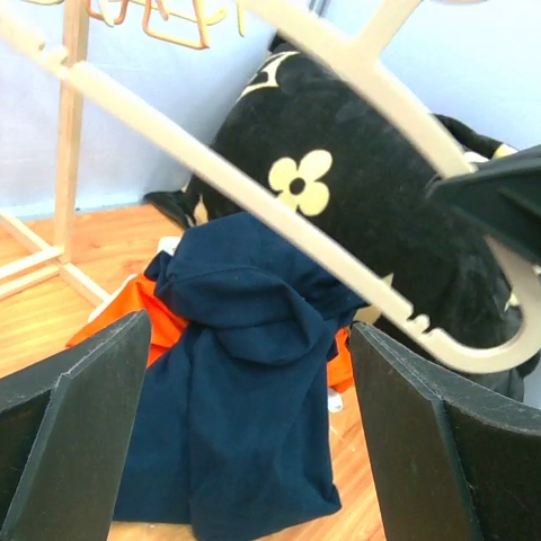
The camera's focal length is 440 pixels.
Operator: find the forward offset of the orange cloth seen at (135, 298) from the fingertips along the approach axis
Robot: ~0.156 m.
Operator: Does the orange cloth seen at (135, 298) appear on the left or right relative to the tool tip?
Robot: Left.
